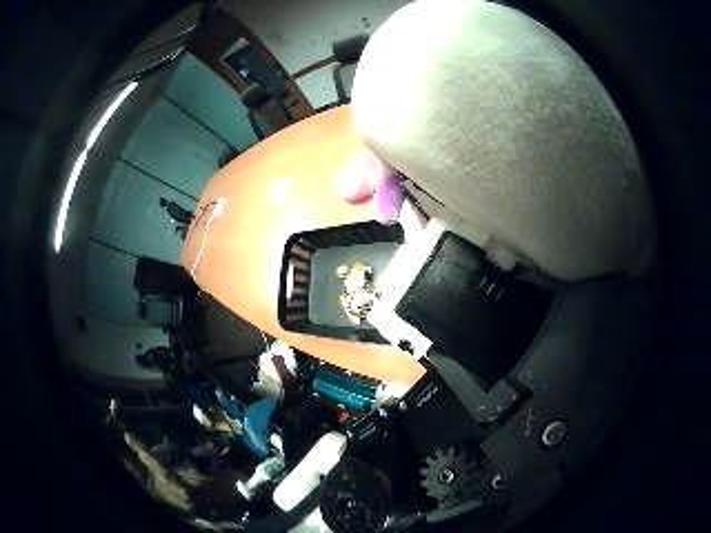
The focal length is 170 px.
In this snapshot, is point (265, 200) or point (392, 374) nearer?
point (392, 374)

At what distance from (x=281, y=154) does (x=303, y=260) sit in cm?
86.2

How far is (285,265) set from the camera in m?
0.50

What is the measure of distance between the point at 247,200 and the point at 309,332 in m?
0.98

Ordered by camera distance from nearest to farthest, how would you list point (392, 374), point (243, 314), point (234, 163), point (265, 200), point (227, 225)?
point (392, 374) → point (243, 314) → point (265, 200) → point (227, 225) → point (234, 163)

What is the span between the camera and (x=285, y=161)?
892 millimetres

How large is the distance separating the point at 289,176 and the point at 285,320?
0.75 metres

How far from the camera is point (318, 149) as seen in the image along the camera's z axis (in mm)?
791

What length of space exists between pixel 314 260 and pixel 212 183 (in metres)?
2.09

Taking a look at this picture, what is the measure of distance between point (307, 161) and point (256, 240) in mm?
504

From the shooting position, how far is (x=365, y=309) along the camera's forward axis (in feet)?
1.44

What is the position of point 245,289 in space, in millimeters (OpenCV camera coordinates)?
(-537, 142, 745)

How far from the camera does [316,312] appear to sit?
1.826 feet

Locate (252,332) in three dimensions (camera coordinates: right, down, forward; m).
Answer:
(-1.220, 0.859, 1.752)

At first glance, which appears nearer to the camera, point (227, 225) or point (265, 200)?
point (265, 200)

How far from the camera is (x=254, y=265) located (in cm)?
75.6

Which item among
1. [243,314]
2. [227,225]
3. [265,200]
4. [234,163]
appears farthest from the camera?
[234,163]

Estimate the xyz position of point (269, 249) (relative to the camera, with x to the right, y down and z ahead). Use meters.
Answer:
(-0.385, -0.055, 0.731)

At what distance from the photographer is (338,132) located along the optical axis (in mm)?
773

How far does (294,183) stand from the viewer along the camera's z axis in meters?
0.79

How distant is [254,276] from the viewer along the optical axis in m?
0.74

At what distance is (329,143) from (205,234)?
1298mm
